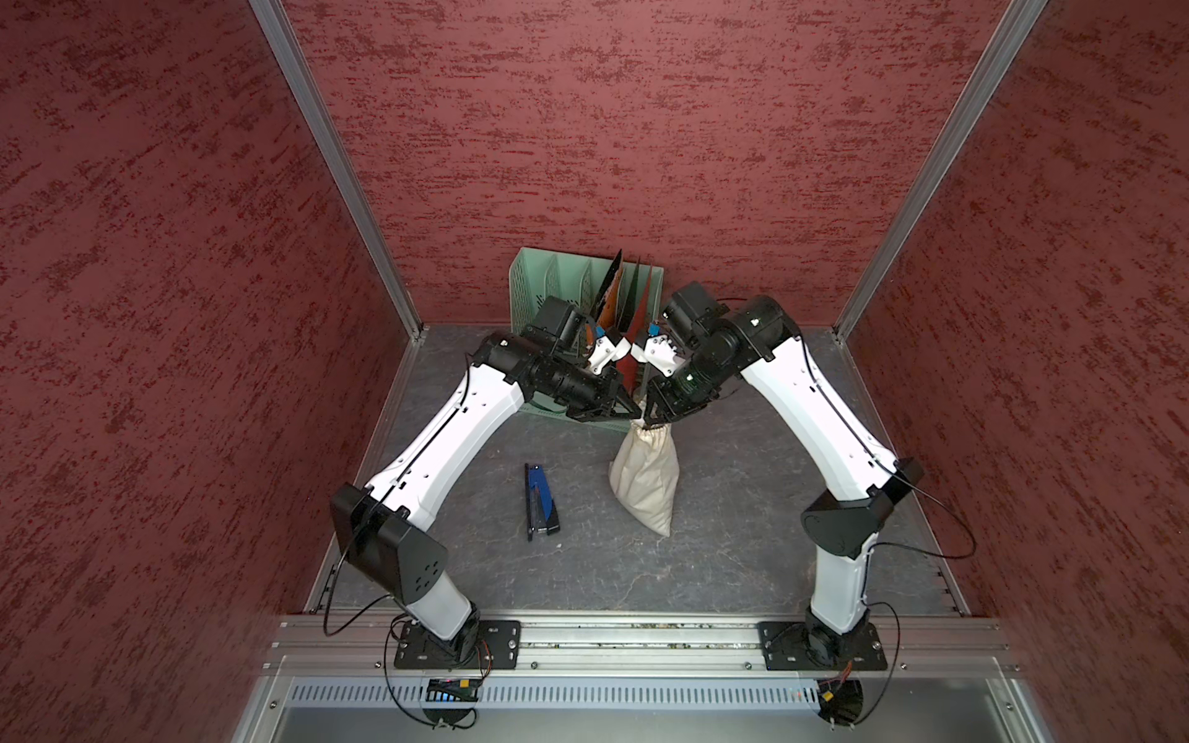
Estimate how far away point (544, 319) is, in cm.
59.4
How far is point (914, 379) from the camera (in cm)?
99.3
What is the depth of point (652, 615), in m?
0.808
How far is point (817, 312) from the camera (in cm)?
123.5
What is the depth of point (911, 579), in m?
0.827
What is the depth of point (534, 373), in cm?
52.9
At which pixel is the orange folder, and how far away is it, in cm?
(611, 297), 86.8 cm
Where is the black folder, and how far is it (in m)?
(596, 305), 0.842 m
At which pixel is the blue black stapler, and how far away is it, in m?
(542, 516), 0.872 m
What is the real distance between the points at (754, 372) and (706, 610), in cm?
51.8
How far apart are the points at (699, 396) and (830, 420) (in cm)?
18.0
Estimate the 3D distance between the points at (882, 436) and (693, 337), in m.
0.776
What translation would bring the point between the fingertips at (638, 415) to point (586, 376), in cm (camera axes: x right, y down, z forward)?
-7.8, -6.2, -6.9
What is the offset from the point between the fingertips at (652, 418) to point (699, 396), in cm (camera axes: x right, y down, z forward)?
5.5, -4.1, -10.1
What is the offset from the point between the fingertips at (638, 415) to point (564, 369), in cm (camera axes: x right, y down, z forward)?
-10.7, -7.3, -9.0
